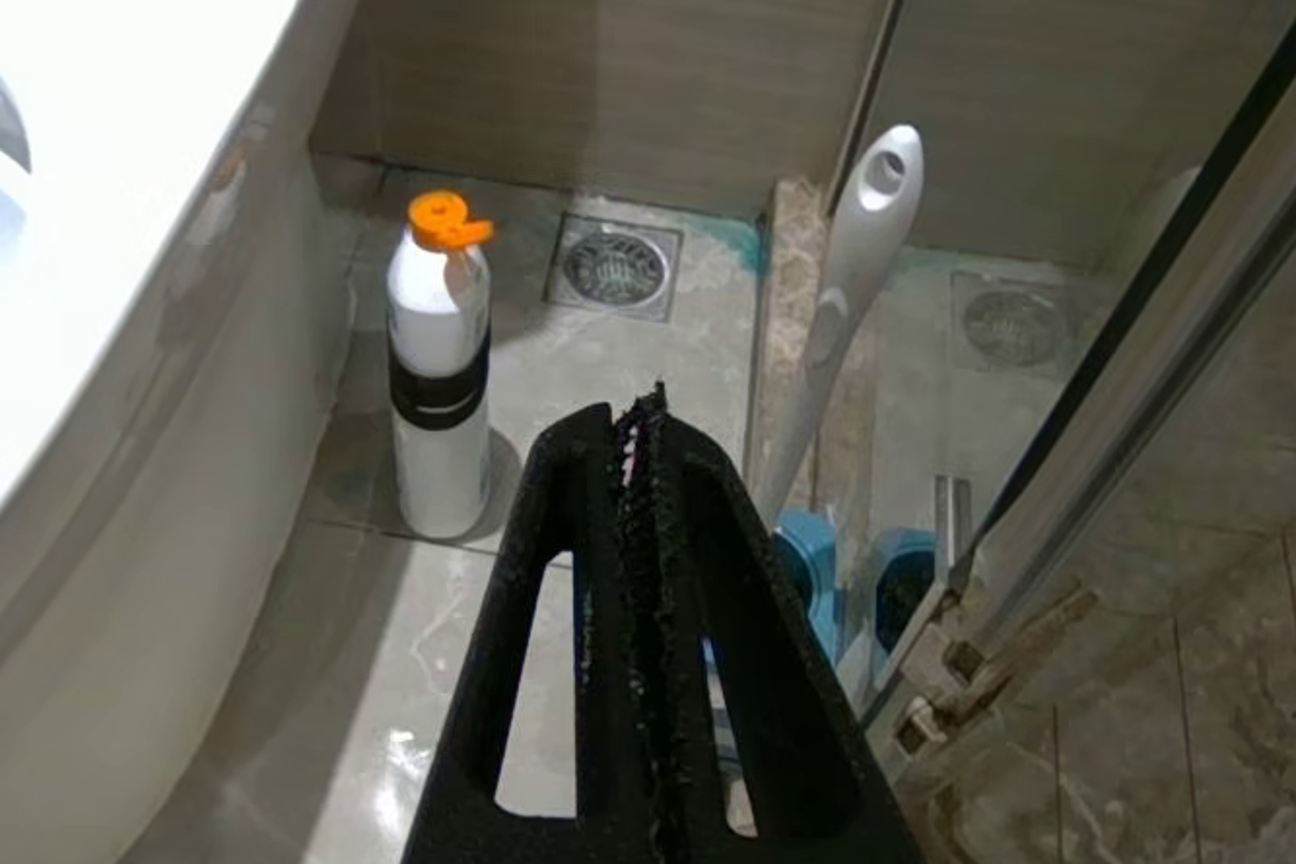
Judging by the image, how wide do you think the white bottle is, in metres?
Answer: about 0.055m
Can you tell how far the white bottle is from the camera, in metres?
Answer: about 0.678m
What's the depth of the round floor drain in this frame, in metres?
Answer: about 0.944m
